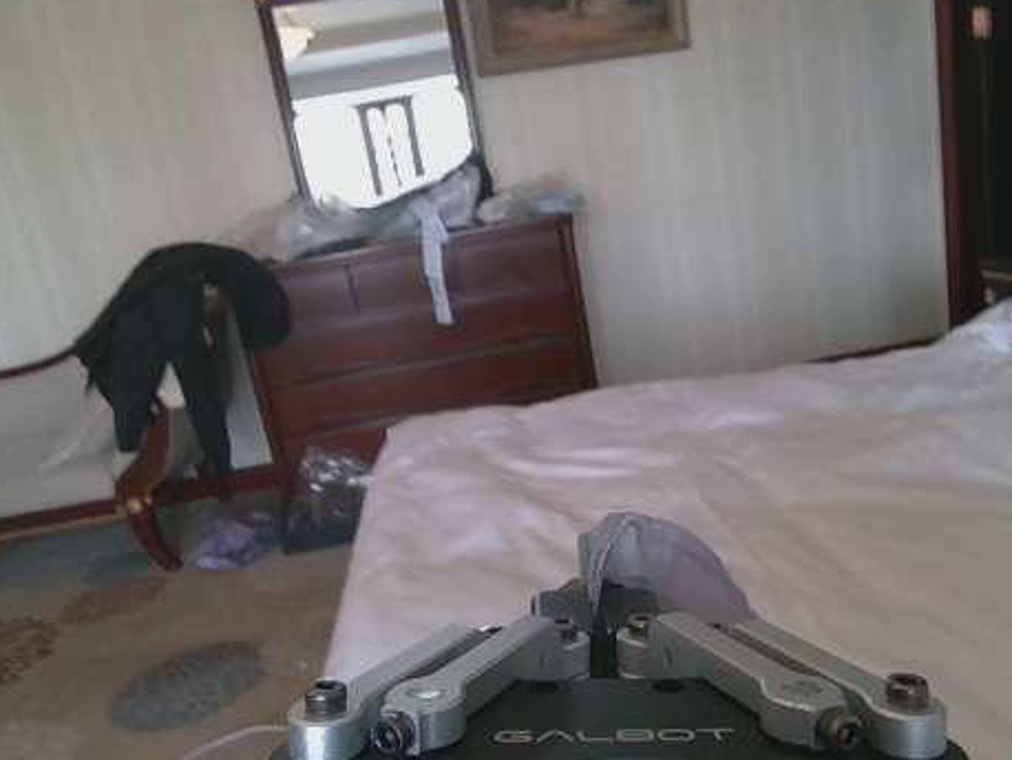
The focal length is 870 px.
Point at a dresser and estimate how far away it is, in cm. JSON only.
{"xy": [429, 328], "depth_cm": 297.3}
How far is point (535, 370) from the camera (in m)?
3.043
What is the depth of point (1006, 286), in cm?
229.8
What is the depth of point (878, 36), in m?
3.366
